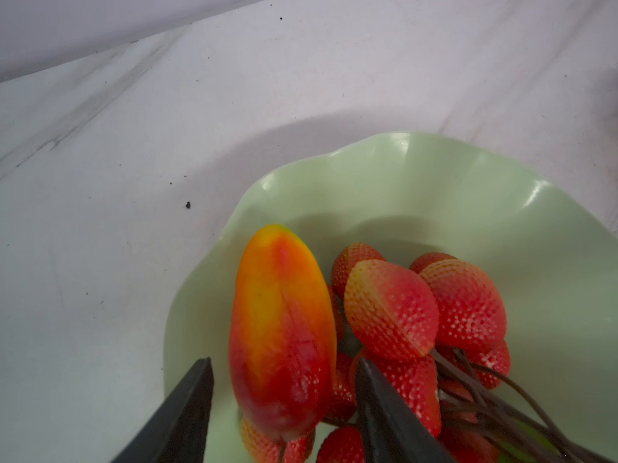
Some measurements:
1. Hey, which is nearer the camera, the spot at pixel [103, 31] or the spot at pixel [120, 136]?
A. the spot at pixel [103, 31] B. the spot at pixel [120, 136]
B
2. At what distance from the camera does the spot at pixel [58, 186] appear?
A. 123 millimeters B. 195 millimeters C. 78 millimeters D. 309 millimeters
B
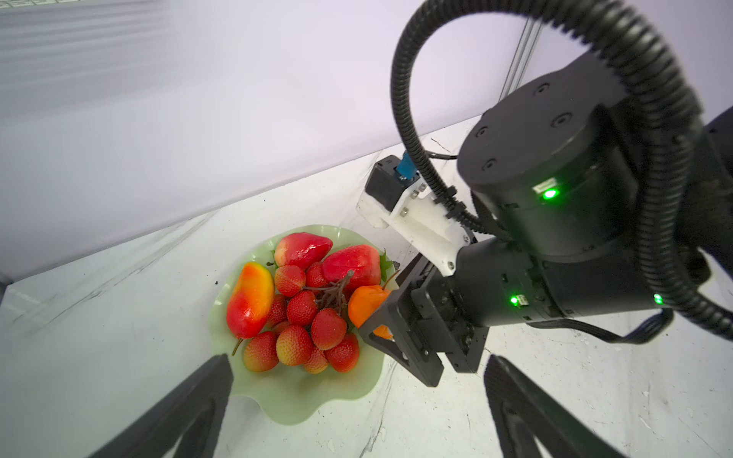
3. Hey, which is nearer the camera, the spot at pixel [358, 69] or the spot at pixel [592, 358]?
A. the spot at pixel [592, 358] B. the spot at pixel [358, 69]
A
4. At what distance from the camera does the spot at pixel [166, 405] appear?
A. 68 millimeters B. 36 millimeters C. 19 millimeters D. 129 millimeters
A
